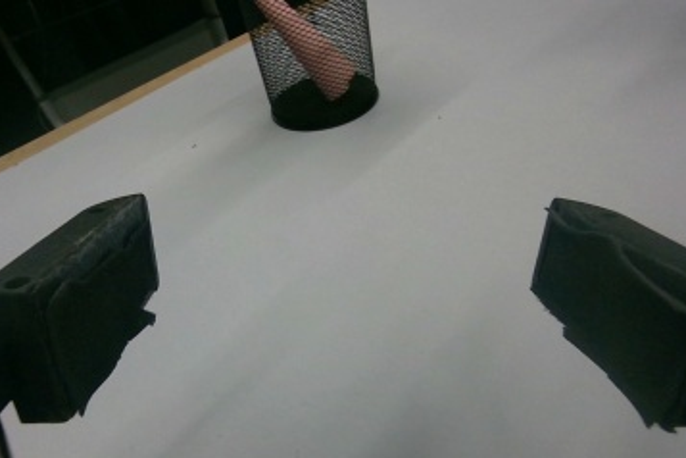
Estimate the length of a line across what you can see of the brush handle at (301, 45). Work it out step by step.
Physical size: about 2.0 cm
Opposite edges: (292, 53), (317, 33)
Size in pixels = sqrt((317 - 292)^2 + (53 - 33)^2) = 32 px
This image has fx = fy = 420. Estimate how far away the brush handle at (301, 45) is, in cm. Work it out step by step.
Distance from the camera = focal length * physical size / size in pixels = 420 * 2.0 / 32 = 26.2 cm
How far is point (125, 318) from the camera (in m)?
0.083
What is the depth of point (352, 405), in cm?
14.6
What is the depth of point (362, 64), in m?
0.282
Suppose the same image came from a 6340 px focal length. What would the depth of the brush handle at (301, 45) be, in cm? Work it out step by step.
Distance from the camera = focal length * physical size / size in pixels = 6340 * 2.0 / 32 = 396.2 cm
